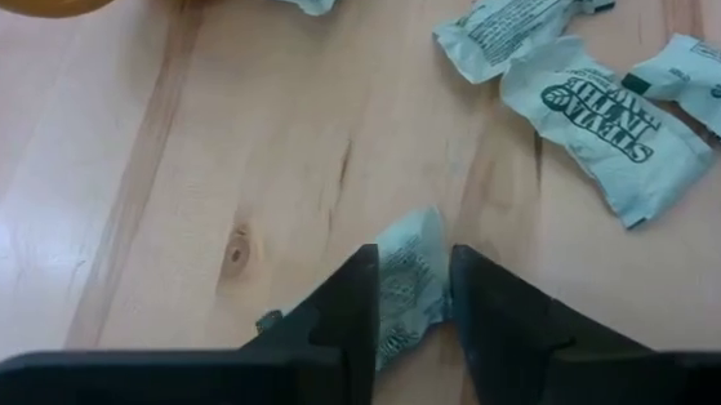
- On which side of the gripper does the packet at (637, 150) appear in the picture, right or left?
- Right
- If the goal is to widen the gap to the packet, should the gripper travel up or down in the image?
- Down
